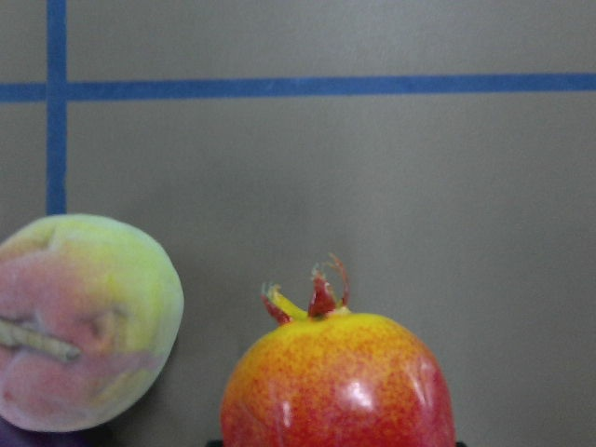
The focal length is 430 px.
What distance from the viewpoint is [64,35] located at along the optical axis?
8.35 inches

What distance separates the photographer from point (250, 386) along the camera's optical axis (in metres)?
0.135

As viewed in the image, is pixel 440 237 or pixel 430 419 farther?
pixel 440 237

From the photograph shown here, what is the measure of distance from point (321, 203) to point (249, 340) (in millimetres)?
76

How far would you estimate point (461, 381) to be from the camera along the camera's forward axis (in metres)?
0.215

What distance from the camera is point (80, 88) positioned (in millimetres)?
211

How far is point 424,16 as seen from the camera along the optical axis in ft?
0.734

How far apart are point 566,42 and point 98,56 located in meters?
0.243

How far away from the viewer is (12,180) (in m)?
0.206

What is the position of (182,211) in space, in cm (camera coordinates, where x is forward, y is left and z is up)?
(21.1, 5.7, 0.5)

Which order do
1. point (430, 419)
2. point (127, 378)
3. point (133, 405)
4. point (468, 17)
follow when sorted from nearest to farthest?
point (430, 419) → point (127, 378) → point (133, 405) → point (468, 17)

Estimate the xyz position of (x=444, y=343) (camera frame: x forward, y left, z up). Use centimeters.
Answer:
(21.5, -7.3, -6.1)

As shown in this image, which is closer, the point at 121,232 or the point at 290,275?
the point at 121,232

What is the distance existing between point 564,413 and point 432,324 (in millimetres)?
82

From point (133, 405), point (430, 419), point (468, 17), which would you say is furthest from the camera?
point (468, 17)

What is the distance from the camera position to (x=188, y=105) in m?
0.214

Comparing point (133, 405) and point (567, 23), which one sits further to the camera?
point (567, 23)

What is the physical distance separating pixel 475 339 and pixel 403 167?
9.4 centimetres

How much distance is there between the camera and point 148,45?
8.44 inches

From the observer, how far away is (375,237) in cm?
21.6

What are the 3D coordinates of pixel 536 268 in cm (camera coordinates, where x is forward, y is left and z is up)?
(22.0, -12.3, -2.4)

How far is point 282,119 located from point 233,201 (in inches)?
1.90

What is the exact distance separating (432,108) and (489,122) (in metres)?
0.031
